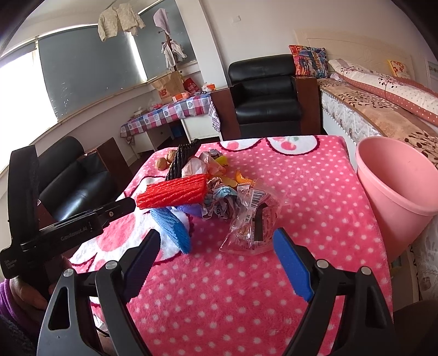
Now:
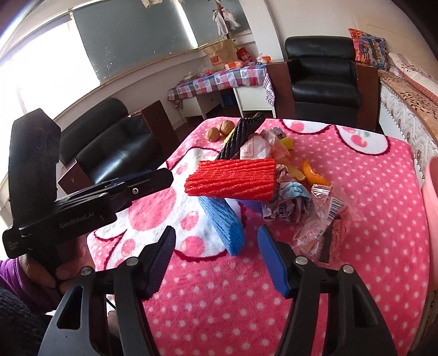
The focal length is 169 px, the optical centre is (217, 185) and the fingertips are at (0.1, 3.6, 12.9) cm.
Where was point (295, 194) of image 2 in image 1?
[224, 194]
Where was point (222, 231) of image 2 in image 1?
[174, 237]
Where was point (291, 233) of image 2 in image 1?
[228, 226]
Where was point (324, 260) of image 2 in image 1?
[259, 240]
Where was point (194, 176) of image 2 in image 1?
[143, 194]
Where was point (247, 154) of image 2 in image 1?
[187, 173]
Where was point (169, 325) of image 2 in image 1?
[145, 322]
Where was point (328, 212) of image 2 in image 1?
[250, 201]
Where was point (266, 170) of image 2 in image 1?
[199, 181]
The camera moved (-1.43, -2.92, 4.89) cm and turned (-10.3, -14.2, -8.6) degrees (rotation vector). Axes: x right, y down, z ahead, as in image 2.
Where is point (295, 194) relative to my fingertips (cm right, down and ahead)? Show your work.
In image 1: (224, 194)
Lens distortion: too large to triangulate
Depth by eye ≈ 14.9 cm
Right of the camera ≈ 7.4 cm
Down from the camera ≈ 0.8 cm
Offset = (right, down, depth) - fingertips = (7.4, 0.8, 14.9) - (0.1, 3.6, 12.9) = (7.3, -2.8, 2.0) cm
Would closing now pinch that exact spot? no
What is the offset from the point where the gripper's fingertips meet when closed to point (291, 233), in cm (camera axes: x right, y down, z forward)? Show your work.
In image 1: (228, 226)
Lens distortion: too large to triangulate
Depth by eye ≈ 17.2 cm
Right of the camera ≈ 8.3 cm
Down from the camera ≈ 5.3 cm
Offset = (right, down, depth) - fingertips = (8.3, 5.3, 17.2) - (0.1, 3.6, 12.9) = (8.2, 1.7, 4.3) cm
Would closing now pinch that exact spot? no
